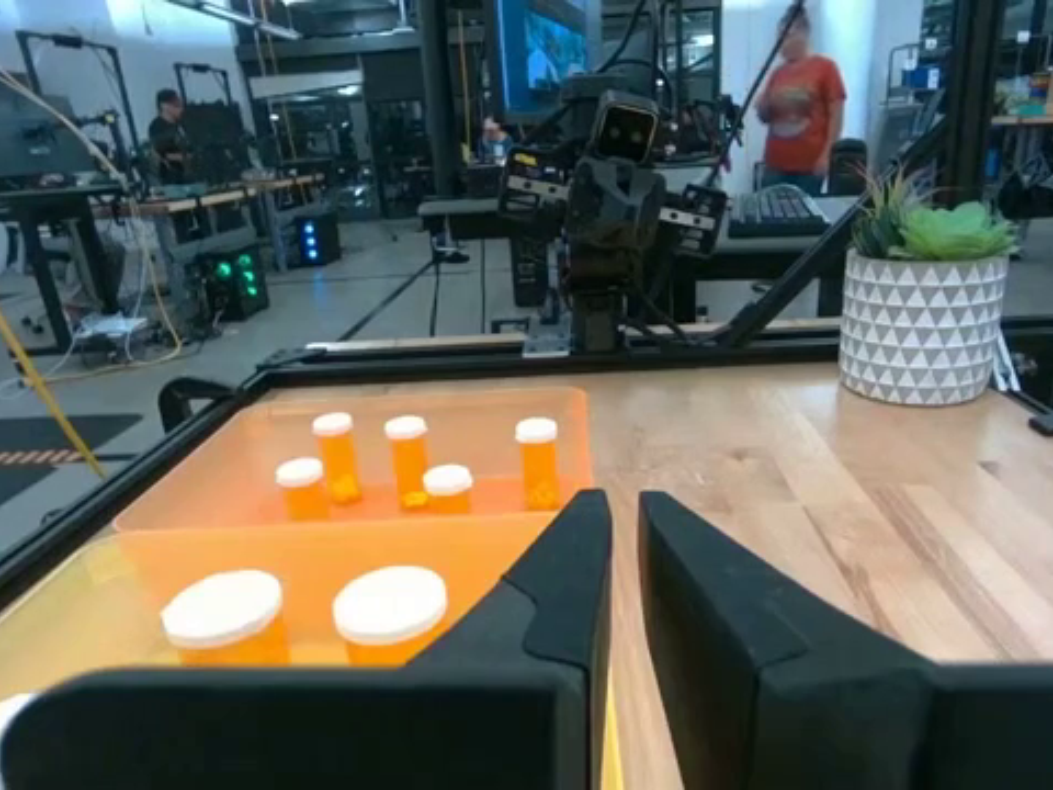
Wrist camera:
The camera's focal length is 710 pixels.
Of the statements the small bottle near (332, 426) is nearer or the white cap near (391, 604) is nearer, regarding closeness to the lens, which one holds?
(A) the white cap is nearer
(B) the small bottle is nearer
=> A
If the camera moved only as far as the white cap near (391, 604) is away, would it still fall short of the small bottle near (332, 426)?
(A) no
(B) yes
=> B
